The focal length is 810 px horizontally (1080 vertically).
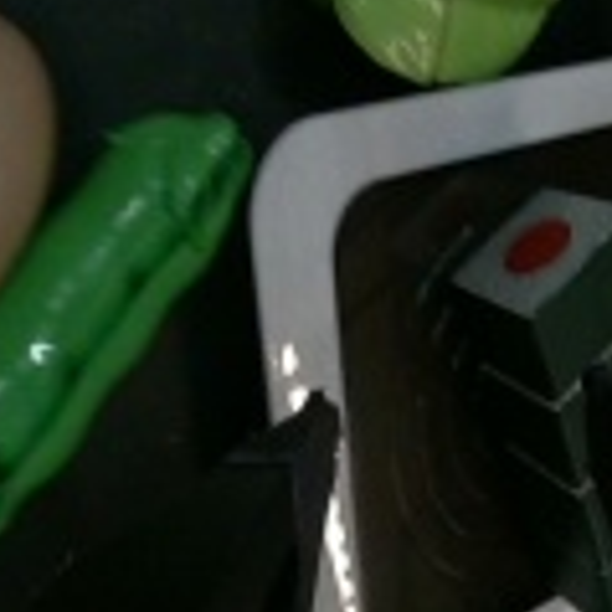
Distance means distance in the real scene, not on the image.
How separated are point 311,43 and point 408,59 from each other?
0.031 m

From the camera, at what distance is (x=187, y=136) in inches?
7.88

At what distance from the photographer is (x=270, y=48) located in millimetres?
229

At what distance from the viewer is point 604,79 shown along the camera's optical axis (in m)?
0.254

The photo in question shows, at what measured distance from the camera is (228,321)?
236mm

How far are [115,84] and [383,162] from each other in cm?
7.2

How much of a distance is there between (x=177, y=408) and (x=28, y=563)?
0.048 metres

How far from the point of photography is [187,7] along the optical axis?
0.219m

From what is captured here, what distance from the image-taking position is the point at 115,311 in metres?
0.193

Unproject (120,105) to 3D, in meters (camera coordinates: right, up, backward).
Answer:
(-0.047, 0.039, -0.216)

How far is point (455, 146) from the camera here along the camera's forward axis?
235mm

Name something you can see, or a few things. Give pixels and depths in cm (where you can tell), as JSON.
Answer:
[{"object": "pea pod", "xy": [69, 311], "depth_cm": 18.8}, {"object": "dark ribbed block", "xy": [537, 290]}]

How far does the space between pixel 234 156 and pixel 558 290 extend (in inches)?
3.52

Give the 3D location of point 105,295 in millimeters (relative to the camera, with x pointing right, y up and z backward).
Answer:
(-45, 2, -191)

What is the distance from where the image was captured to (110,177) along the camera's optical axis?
19.4 cm
